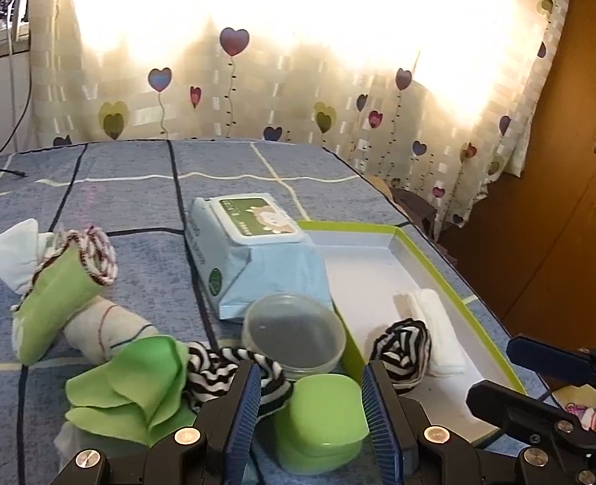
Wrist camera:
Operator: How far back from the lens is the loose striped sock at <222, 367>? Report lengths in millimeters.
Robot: around 194 millimeters
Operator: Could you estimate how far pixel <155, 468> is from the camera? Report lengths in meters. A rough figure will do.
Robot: around 0.06 meters
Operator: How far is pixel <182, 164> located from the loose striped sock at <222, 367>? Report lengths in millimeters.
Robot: around 405 millimeters
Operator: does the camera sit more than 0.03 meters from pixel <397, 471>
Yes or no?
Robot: yes
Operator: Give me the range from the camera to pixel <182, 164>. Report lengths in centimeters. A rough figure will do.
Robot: around 52 centimeters
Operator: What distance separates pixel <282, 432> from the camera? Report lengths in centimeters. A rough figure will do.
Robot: around 17 centimeters
